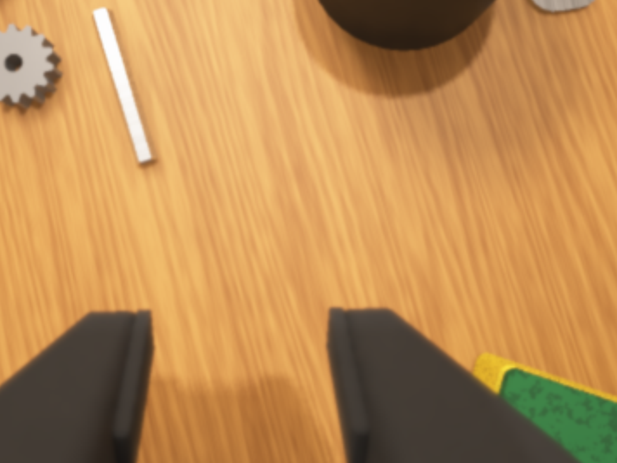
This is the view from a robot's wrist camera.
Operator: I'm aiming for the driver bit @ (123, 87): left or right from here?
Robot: left
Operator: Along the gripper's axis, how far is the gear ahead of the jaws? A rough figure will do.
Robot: about 146 mm
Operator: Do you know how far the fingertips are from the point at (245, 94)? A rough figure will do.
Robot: about 144 mm
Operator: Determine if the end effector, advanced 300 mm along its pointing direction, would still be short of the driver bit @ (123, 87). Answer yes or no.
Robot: no
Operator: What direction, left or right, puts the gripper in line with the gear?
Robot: left
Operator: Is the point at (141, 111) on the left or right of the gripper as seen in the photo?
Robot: left
